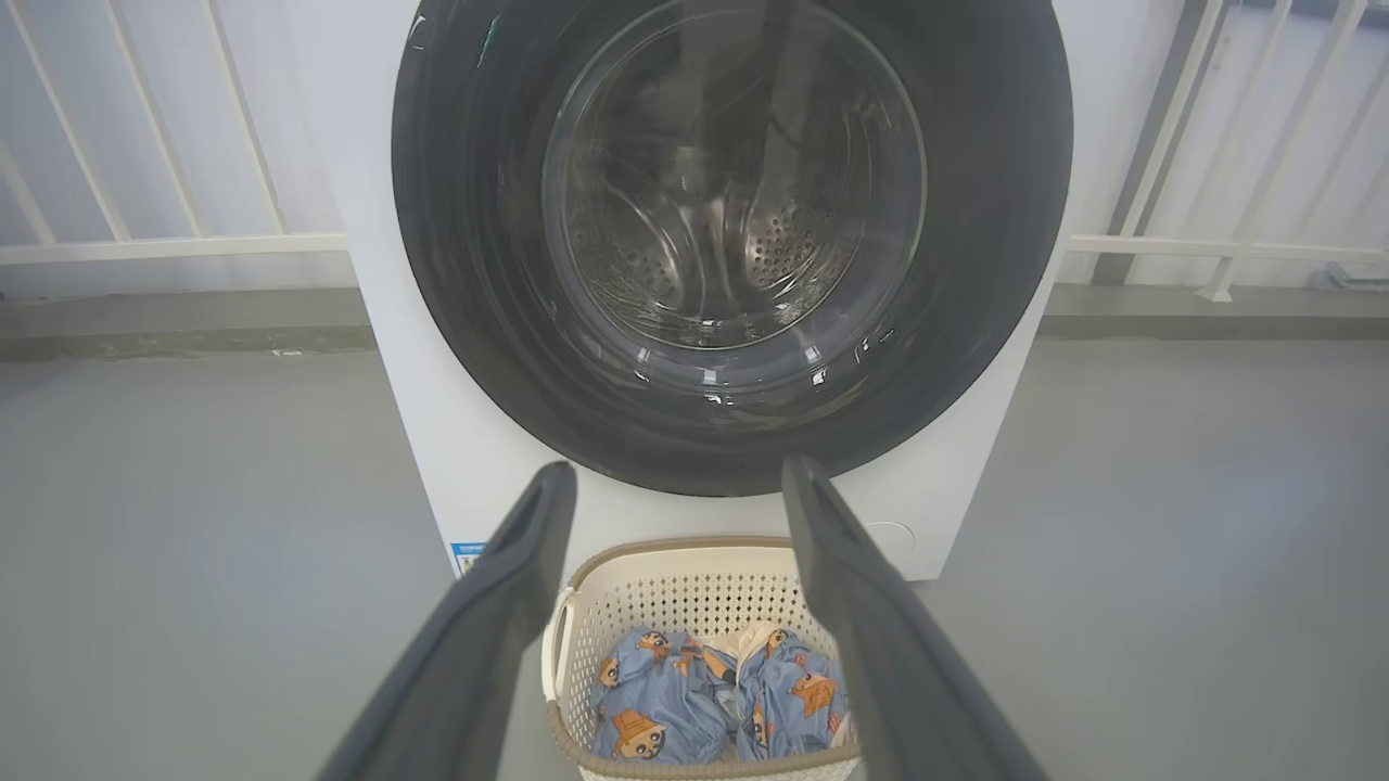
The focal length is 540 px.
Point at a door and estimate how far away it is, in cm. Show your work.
Location: (467, 272)
Edges: (405, 248), (1050, 248)
Span in pixels = 1050 - 405 = 645 px
Real span: about 47.3 cm
Distance from the camera = focal length * real span / span in pixels = 540 * 47.3 / 645 = 39.6 cm
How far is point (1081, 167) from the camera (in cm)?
41.5
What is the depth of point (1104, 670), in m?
0.581
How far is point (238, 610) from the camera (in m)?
0.627
